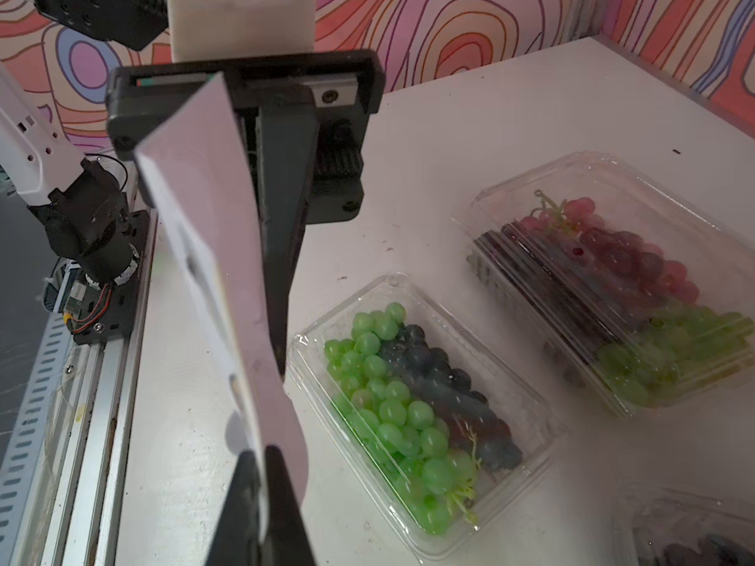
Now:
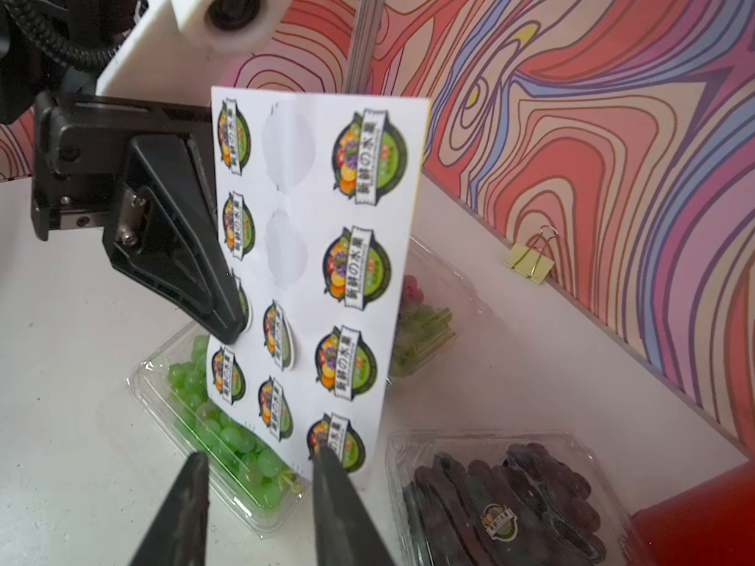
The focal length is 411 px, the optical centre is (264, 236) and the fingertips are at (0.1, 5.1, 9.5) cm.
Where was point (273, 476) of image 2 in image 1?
[440, 494]
